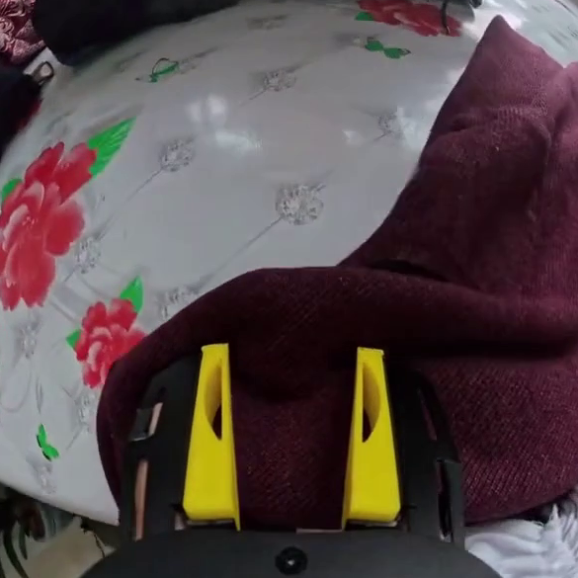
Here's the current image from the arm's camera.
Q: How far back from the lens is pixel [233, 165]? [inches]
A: About 8.2 inches
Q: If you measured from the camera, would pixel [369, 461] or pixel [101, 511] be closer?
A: Pixel [369, 461]
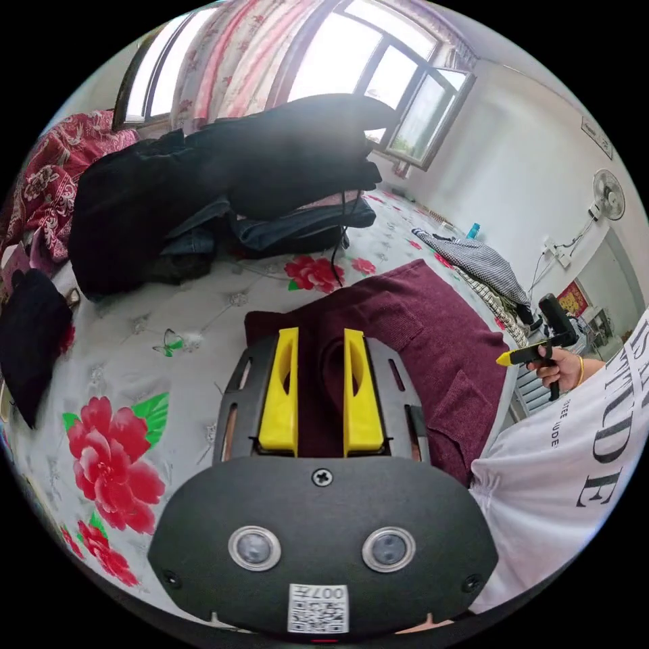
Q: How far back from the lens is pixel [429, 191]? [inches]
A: About 64.5 inches
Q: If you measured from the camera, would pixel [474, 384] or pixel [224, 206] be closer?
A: Pixel [224, 206]
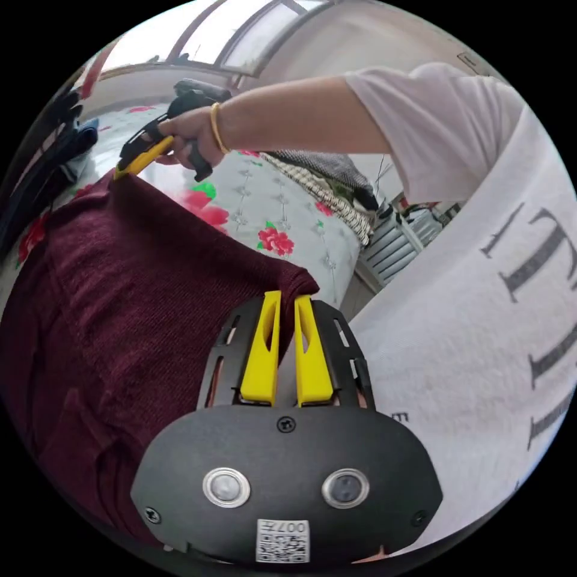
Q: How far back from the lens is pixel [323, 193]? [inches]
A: About 28.1 inches
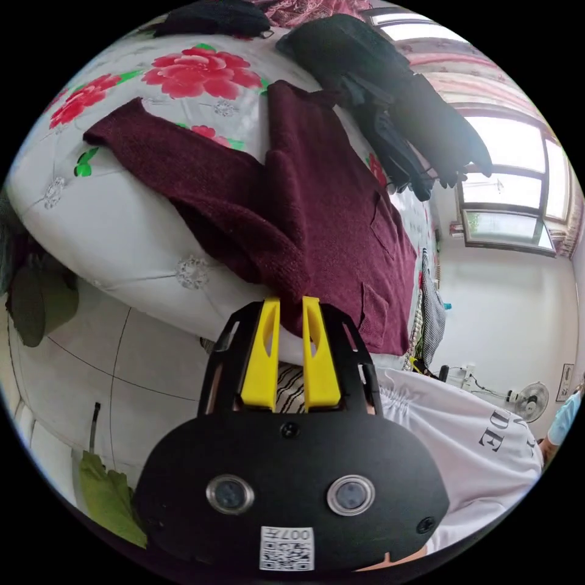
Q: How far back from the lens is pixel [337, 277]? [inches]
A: About 10.9 inches
